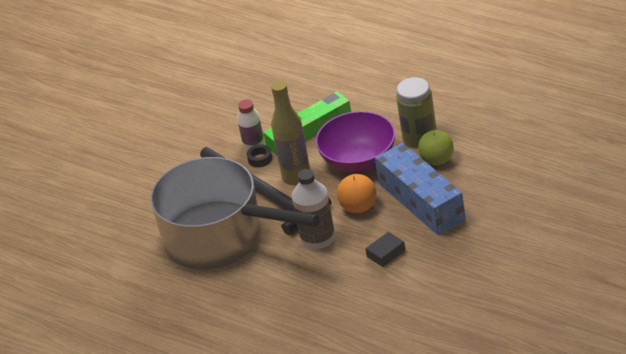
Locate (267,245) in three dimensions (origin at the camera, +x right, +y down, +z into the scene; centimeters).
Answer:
(-8.7, 13.3, 395.9)

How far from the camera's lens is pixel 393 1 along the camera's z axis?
4.503 metres

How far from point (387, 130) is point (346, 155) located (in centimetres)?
9.6

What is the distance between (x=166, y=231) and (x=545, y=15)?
3.331ft

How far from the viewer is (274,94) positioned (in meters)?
3.956

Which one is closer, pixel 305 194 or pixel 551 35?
pixel 305 194

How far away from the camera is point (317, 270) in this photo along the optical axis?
3887mm

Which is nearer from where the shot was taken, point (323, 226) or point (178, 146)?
point (323, 226)

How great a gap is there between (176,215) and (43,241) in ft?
0.885

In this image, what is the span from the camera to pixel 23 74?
449.1 cm

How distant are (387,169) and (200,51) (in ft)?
2.207

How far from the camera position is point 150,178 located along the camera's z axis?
4.163 meters

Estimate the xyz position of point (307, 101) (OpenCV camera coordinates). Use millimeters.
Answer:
(-12, -157, 4279)

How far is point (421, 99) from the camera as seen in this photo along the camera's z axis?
4.038 metres

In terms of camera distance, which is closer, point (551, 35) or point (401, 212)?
point (401, 212)

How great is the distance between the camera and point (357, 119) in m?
4.146

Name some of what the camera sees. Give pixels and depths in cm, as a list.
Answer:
- box (385, 249): 386.8 cm
- bottle (313, 204): 385.9 cm

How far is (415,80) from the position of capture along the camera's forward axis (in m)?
4.070
